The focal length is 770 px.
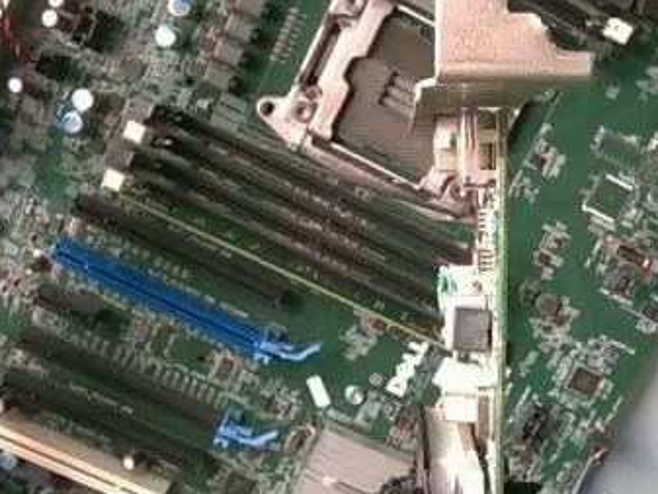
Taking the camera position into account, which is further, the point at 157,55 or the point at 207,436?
the point at 207,436

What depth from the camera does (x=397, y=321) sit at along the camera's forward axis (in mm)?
316

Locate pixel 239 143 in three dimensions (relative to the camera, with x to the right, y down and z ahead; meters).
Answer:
(-0.034, -0.040, 0.308)

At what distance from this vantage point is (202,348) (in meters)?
0.33

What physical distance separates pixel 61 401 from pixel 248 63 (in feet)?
0.53

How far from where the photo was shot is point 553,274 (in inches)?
12.40

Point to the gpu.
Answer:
(473,399)

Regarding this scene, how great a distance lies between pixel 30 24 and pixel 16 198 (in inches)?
2.69

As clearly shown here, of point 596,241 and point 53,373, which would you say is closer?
point 596,241

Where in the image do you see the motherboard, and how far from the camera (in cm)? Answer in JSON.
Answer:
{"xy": [651, 200], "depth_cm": 30.7}

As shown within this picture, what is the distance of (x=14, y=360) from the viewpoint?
337 millimetres

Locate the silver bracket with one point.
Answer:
(506, 36)

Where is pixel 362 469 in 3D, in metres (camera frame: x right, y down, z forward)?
(0.015, 0.095, 0.325)

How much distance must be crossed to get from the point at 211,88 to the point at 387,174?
0.252 feet

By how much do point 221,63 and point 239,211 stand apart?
0.06 m

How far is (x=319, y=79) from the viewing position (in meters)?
0.30

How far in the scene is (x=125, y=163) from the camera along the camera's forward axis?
11.88 inches

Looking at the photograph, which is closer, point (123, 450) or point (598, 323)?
point (598, 323)

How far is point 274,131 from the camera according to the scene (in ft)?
1.02

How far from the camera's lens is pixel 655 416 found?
0.34 m
